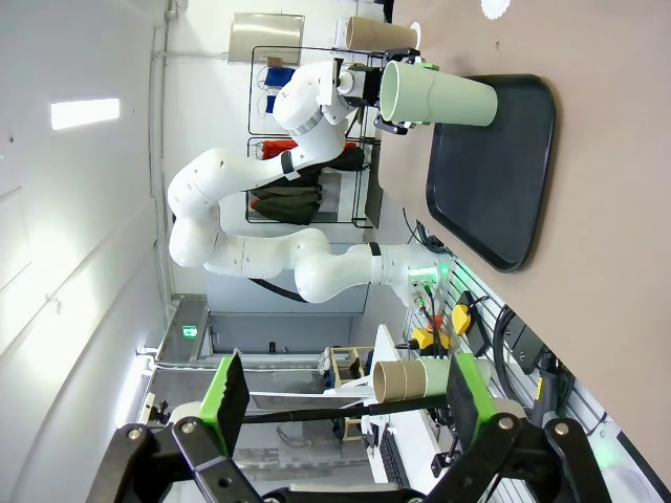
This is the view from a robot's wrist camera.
**Does point (594, 232) fall at a range of less than 0.2 m from the camera?**
no

**Find the depth of point (62, 351).**
Around 2.21 m.

**Now find how far point (53, 269) is from point (120, 316).**
It comes to 1.35 m.

**From the camera's point of view, which is nearer: point (120, 316) or point (534, 21)?**
It looks like point (534, 21) is nearer.

**Any idea how far point (62, 351) is from point (135, 182)?**
approx 1.97 m

**Which of point (274, 40) and point (53, 269) is at the greater distance from the camera?**
It's point (274, 40).

**Camera distance of point (135, 182)?**
Close to 3.51 m.

